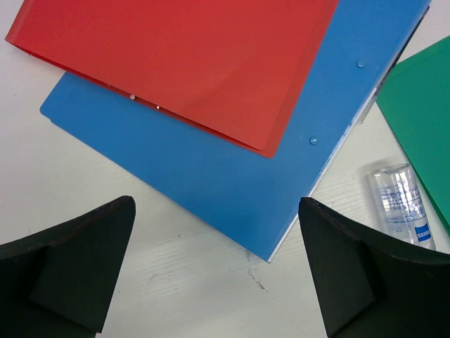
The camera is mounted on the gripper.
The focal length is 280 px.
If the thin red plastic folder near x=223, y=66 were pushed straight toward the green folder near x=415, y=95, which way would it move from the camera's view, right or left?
right
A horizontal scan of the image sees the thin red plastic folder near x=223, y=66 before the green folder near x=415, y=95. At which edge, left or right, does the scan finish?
right
